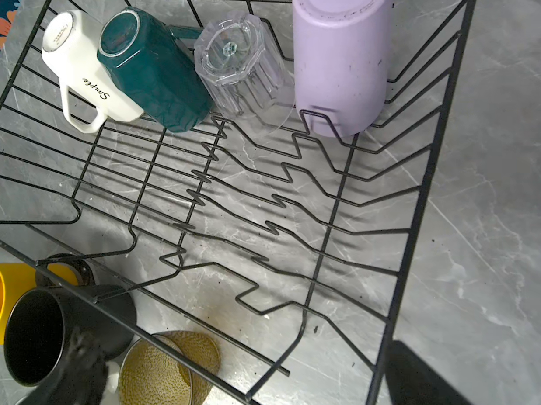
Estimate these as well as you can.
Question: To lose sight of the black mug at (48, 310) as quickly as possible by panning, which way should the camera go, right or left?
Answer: right

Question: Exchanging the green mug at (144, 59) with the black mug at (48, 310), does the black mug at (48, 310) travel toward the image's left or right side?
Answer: right

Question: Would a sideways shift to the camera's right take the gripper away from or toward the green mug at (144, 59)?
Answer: away from

